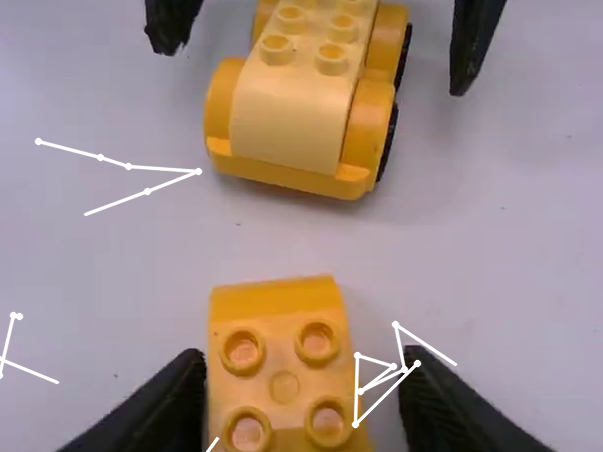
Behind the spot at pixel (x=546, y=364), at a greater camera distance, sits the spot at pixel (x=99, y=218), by 2.1cm.
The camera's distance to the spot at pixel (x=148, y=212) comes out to 12.9cm.
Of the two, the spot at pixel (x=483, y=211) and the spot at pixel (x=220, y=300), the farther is the spot at pixel (x=483, y=211).
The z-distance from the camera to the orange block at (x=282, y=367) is 8.3cm.
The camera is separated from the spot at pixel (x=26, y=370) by 10.1cm.
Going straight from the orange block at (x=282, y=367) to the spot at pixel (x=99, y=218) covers 8.2cm.
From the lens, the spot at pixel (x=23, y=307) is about 11.0cm away.
